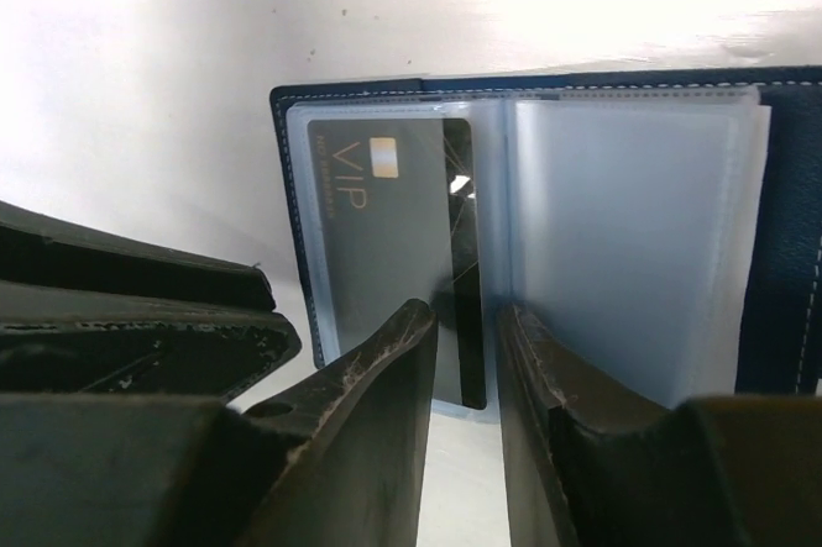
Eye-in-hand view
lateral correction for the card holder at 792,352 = right
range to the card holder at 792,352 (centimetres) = 11.5
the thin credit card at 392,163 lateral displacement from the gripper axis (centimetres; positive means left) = 2.1
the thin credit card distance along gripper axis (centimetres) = 3.2
